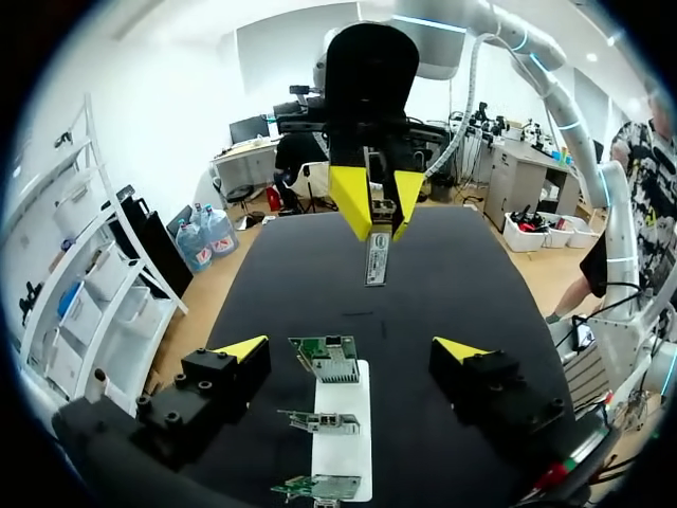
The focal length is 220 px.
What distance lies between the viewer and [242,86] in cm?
213.7

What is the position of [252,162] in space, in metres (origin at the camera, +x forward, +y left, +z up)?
(2.837, 1.417, 1.413)

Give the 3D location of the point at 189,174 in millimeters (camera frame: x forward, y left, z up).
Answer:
(1898, 1782, 949)

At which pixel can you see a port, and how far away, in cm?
[334,342], 19.7 cm

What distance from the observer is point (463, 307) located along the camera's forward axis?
37.7 cm

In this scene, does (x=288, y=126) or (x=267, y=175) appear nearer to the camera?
(x=288, y=126)

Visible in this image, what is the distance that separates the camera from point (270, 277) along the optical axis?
491 mm

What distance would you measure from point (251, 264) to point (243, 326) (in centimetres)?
19.1

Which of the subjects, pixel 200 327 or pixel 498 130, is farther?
pixel 498 130

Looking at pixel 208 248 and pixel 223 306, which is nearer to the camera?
pixel 223 306

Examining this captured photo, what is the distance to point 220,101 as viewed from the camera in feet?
6.888

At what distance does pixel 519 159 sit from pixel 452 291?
163.1 centimetres

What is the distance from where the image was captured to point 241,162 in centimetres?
280.0

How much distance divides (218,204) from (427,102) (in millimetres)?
2988

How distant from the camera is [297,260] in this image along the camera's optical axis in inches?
20.77

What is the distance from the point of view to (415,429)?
23.3 centimetres

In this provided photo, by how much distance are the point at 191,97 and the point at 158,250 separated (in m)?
1.885

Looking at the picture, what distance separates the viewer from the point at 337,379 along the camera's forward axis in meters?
0.269
